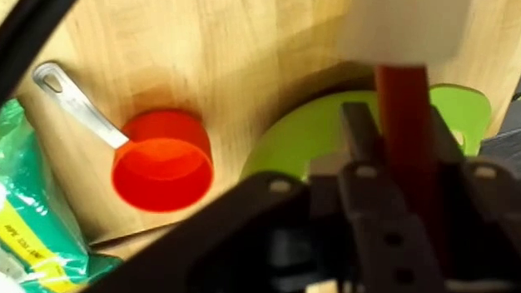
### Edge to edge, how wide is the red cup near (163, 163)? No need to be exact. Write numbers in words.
Seventy-two millimetres

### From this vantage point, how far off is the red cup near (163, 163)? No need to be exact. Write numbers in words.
Four hundred sixty-three millimetres

